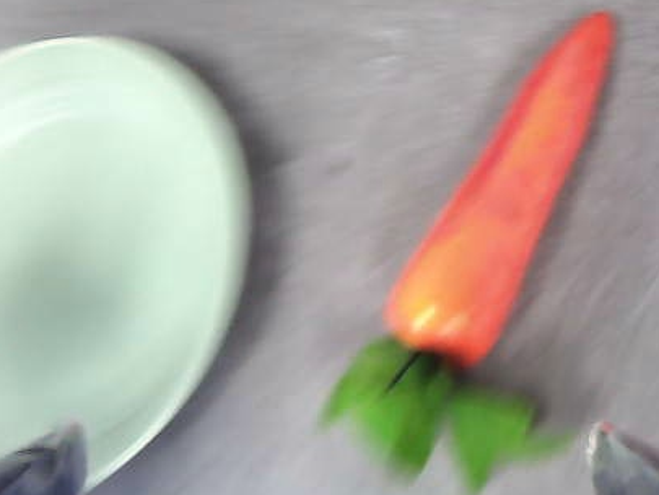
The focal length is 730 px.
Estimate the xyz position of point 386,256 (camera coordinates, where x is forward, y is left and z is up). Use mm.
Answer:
(290, -23, -4)

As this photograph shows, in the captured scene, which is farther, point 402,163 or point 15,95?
point 15,95

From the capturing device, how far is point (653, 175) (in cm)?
26.8

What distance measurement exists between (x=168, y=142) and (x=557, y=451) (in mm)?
209

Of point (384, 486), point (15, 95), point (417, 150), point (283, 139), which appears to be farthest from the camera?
point (15, 95)

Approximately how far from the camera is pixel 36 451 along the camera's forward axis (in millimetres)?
110

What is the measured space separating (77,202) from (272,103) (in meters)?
0.10

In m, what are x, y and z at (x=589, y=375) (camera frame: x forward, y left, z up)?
(0.254, -0.092, -0.045)

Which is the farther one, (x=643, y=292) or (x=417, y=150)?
(x=417, y=150)

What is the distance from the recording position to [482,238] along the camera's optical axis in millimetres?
248

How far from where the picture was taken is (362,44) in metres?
0.32

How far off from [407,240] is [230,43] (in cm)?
12.9

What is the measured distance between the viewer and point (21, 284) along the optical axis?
0.34 meters

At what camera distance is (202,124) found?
1.052 ft

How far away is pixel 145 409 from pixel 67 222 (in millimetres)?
101

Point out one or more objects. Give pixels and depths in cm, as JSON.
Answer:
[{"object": "carrot", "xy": [510, 199], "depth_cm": 25.2}, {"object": "green plate", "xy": [30, 256], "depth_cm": 34.2}]

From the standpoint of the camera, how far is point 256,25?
1.119 ft

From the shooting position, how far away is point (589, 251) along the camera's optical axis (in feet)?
0.88
